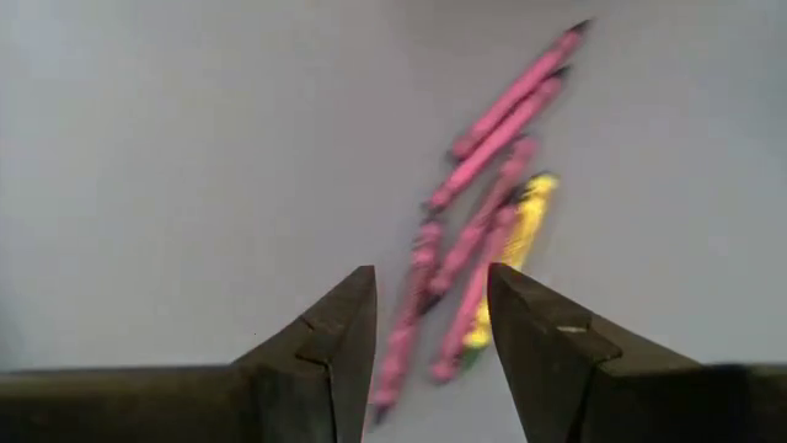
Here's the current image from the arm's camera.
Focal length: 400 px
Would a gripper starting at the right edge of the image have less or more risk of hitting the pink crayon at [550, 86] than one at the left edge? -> more
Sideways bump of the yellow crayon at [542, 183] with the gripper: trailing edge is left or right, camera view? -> left
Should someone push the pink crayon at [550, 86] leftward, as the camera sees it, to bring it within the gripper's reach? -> yes
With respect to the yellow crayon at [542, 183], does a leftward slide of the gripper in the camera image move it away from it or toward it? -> away from it
